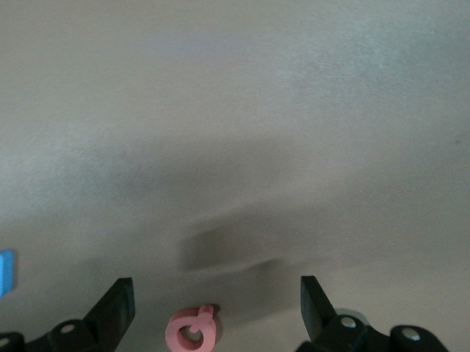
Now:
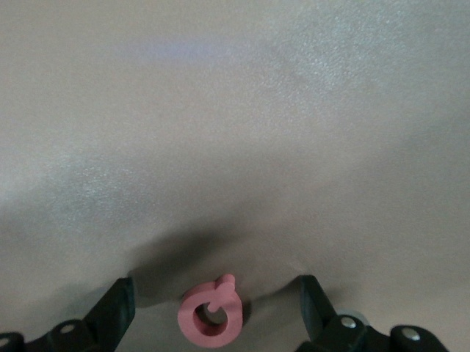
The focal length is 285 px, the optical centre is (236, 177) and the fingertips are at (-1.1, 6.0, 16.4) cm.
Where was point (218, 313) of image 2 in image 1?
[197, 334]
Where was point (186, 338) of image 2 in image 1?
[169, 349]
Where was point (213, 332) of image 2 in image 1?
[192, 347]
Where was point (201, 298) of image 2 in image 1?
[184, 322]
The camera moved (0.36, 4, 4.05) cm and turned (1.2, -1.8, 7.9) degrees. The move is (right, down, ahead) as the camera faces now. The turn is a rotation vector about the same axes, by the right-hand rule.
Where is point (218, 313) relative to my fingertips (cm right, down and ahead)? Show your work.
Match in image 1: (197, 334)
Lens distortion: small
Corrected for the turn = (197, 334) rotated by (-1.2, 1.8, -7.9) degrees = (228, 345)
Disparity in y = 345 - 313 = 32 px
Pixels from centre = 345 - 177 = 168 px
Depth = (focal length * move down - pixels from centre * move ahead) / disparity = (285 * 4 - 168 * 4.05) / 32 = (1140 - 680.4) / 32 = 459.6 / 32 = 14.4 cm
Right of the camera = (x - centre x) * depth / focal length = (218 - 236) * 14.4 / 285 = -0.9 cm
Down from the camera = (y - centre y) * depth / focal length = (313 - 177) * 14.4 / 285 = 6.9 cm
From the fingertips = (right, down, depth) - fingertips = (-0.9, 6.9, 14.4) - (-1.1, 6.0, 16.4) = (0.2, 0.9, -2.0) cm
If I closed now, would that point be between the fingertips? yes
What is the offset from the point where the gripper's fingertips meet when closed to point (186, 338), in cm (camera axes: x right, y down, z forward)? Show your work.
Match in image 1: (169, 349)
Lens distortion: small
Corrected for the turn = (169, 349) rotated by (-1.2, 1.8, -7.9) degrees = (202, 363)
Disparity in y = 363 - 338 = 25 px
Pixels from centre = 363 - 177 = 186 px
Depth = (focal length * move down - pixels from centre * move ahead) / disparity = (285 * 4 - 186 * 4.05) / 25 = (1140 - 753.3) / 25 = 386.7 / 25 = 15.5 cm
Right of the camera ≈ -2.8 cm
Down from the camera ≈ 8.9 cm
From the fingertips = (right, down, depth) - fingertips = (-2.8, 8.9, 15.5) - (-1.1, 6.0, 16.4) = (-1.7, 2.9, -0.9) cm
If I closed now, would that point be between the fingertips? no
